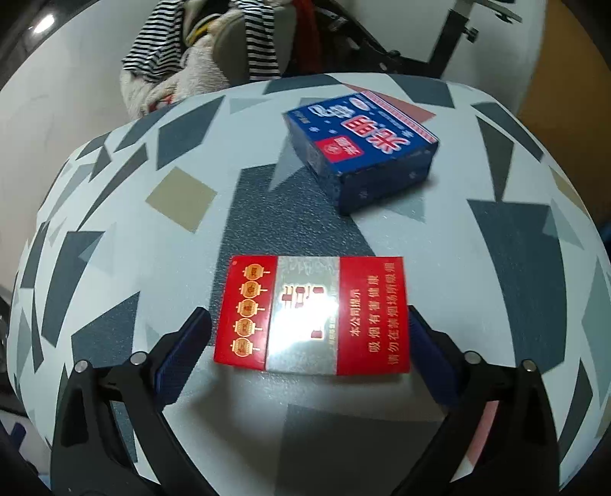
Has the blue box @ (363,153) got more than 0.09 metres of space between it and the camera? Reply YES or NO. YES.
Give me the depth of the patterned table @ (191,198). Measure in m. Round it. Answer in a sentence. The patterned table @ (191,198) is at a depth of 0.18 metres.
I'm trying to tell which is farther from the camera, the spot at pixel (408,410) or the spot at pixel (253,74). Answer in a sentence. Ranking the spot at pixel (408,410) and the spot at pixel (253,74) by depth, the farther comes out as the spot at pixel (253,74).
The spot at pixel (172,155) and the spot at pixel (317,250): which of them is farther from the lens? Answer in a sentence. From the camera's viewpoint, the farther of the spot at pixel (172,155) and the spot at pixel (317,250) is the spot at pixel (172,155).
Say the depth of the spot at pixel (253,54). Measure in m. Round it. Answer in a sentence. From the lens, the spot at pixel (253,54) is about 0.40 metres away.
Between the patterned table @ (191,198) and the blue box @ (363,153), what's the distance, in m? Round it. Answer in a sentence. Taking depth into account, the patterned table @ (191,198) and the blue box @ (363,153) are 0.14 metres apart.
